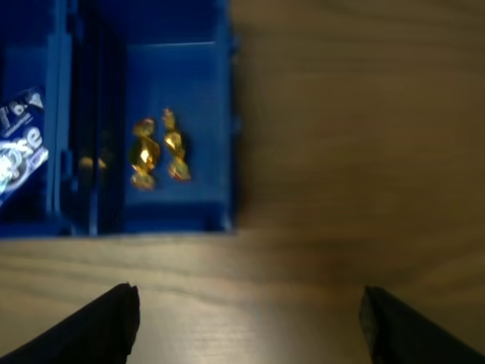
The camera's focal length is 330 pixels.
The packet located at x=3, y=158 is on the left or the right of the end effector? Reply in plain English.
With respect to the fingers, the packet located at x=3, y=158 is located on the left.

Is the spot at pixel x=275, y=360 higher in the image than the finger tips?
No.

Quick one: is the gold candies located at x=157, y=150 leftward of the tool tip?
Yes.

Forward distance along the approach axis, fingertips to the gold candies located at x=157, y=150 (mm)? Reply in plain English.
Depth-wise, along the approach, the gold candies located at x=157, y=150 lies in front of the fingers by 175 mm.

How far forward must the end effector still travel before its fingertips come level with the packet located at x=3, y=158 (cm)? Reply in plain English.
The approach depth from the fingertips to the packet located at x=3, y=158 is about 12.4 cm.

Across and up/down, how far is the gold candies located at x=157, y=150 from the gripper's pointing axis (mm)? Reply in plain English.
The alignment correction needed for the gold candies located at x=157, y=150 in the gripper's frame is 82 mm to the left and 28 mm down.

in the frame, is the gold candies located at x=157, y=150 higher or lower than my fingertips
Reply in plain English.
The gold candies located at x=157, y=150 is higher in the frame.

